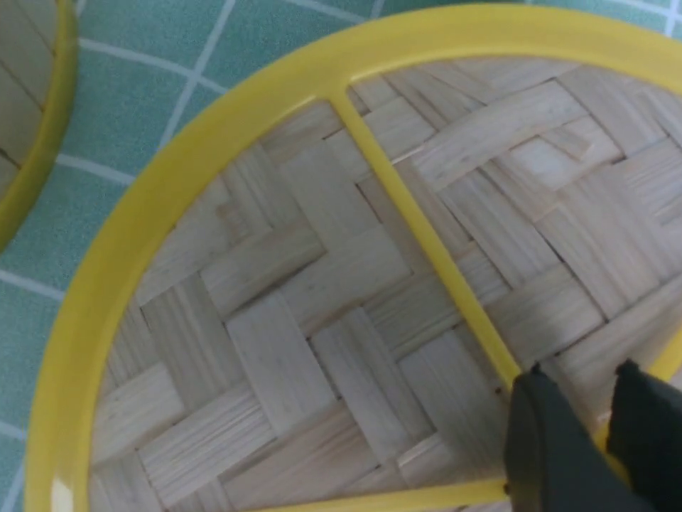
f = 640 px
**Question:** Of the spot at (678, 406) and the spot at (47, 200), which lies nearer to the camera?
**Answer:** spot at (678, 406)

**Question:** Report the depth value at the spot at (106, 123). Answer in inches.
**Answer:** 8.8

**Question:** If I'm looking through this camera, how far away is the spot at (135, 35), in inches?
**Answer:** 9.2

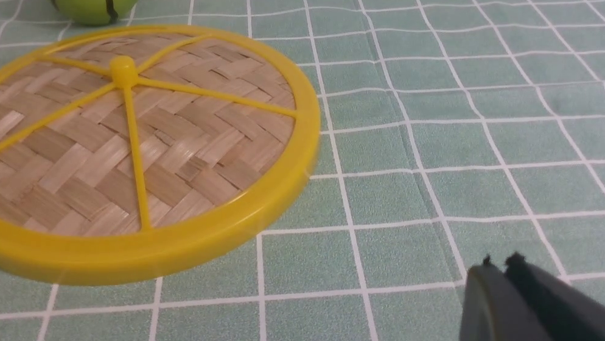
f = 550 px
**Question:** Of the spot at (590, 219) and the spot at (539, 339), which lies nearer to the camera?
**Answer:** spot at (539, 339)

**Question:** Report the depth value at the spot at (550, 164). Answer in inches.
**Answer:** 13.1

**Question:** If I'm looking through this camera, how far away is the spot at (340, 163), in inches?
**Answer:** 13.1

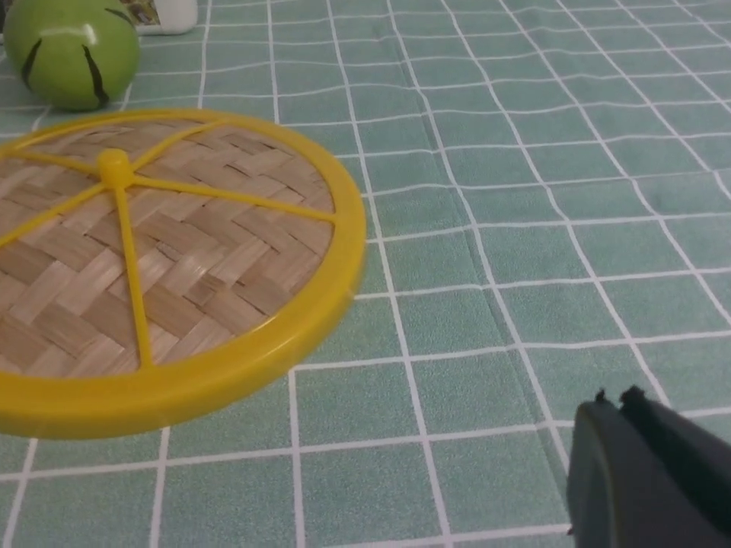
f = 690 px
**Question:** Of the spot at (193, 333) and the spot at (703, 186), which lies nearer to the camera?
**Answer:** spot at (193, 333)

**Question:** Report the depth value at the spot at (427, 326). Answer in inches.
**Answer:** 12.2

**Question:** If I'm looking through this camera, how far away is the spot at (296, 31), in inches?
**Answer:** 21.2

